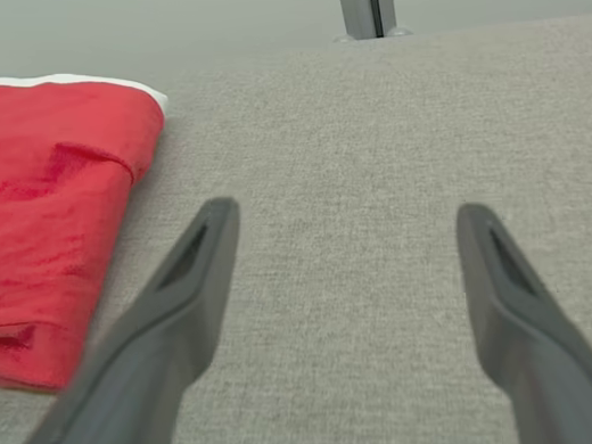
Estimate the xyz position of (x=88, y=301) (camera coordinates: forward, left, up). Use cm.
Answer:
(22.1, 7.8, -2.9)

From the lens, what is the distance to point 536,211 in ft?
0.708

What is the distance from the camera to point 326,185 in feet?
0.853

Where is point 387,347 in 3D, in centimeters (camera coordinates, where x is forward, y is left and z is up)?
(18.8, -3.0, -4.1)

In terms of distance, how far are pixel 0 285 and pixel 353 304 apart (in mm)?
125

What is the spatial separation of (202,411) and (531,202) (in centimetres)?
14.7

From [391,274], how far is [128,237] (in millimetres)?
125

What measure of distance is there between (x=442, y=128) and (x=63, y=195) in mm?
177

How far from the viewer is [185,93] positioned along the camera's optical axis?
384 mm

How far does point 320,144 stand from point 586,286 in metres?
0.150

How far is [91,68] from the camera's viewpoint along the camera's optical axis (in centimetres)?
80.3

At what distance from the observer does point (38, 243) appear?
22.3 cm

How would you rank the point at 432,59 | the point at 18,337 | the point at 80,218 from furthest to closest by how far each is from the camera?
the point at 432,59 > the point at 80,218 > the point at 18,337

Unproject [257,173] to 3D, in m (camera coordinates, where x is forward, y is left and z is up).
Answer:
(0.280, 0.019, 0.025)

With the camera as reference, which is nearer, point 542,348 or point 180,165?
point 542,348

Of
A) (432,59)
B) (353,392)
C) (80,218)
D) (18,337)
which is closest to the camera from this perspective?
(353,392)

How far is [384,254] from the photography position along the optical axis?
0.218 m

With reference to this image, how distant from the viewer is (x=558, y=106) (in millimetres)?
268

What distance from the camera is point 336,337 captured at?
0.640 feet

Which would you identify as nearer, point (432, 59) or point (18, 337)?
point (18, 337)

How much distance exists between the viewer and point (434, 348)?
0.183 meters

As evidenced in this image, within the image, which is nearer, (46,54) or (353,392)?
(353,392)

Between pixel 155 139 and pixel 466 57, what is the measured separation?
19.5 cm
